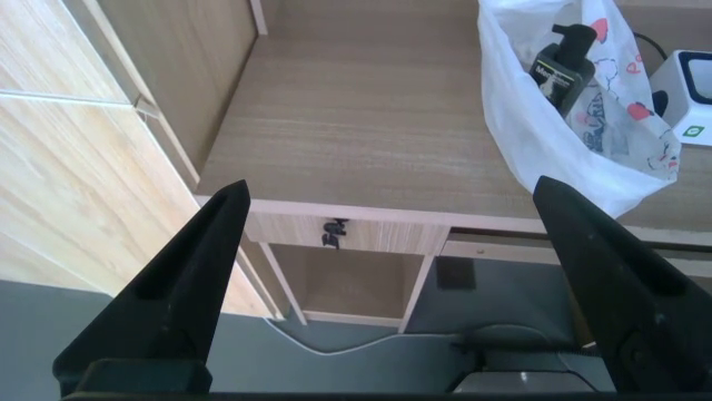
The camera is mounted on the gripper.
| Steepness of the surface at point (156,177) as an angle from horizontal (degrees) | 90 |
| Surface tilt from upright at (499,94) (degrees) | 7 |
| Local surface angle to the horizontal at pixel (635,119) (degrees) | 50 |
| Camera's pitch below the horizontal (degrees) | 56 |
